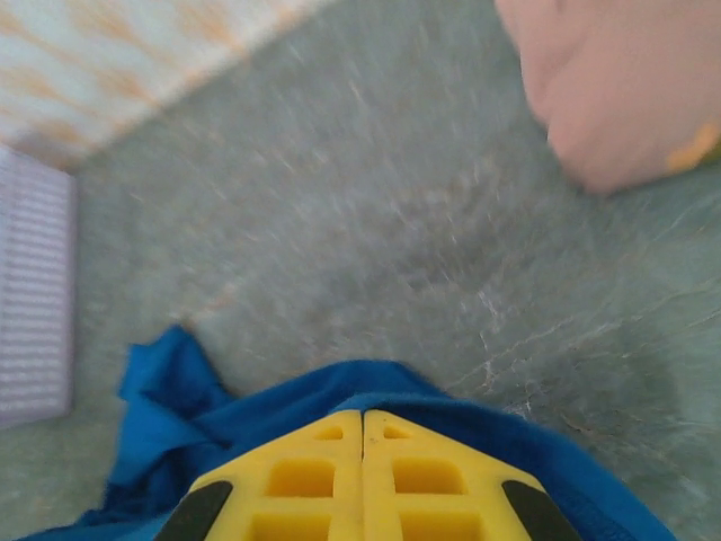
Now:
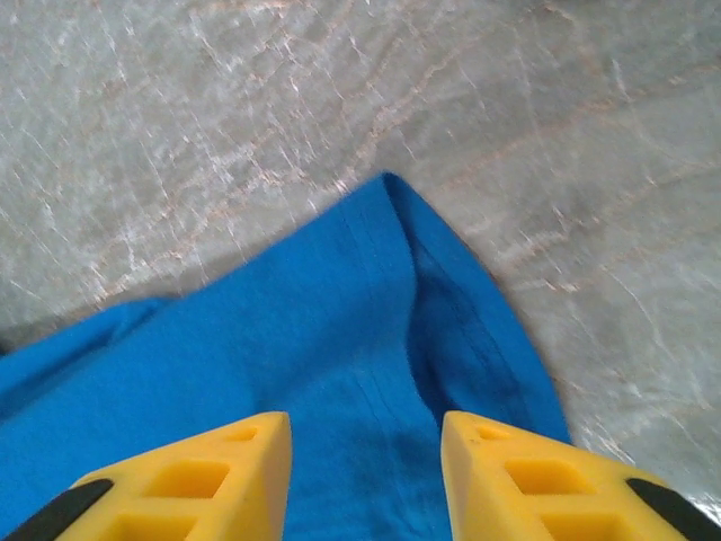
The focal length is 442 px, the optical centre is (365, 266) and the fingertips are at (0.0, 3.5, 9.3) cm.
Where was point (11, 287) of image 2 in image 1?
[244, 353]
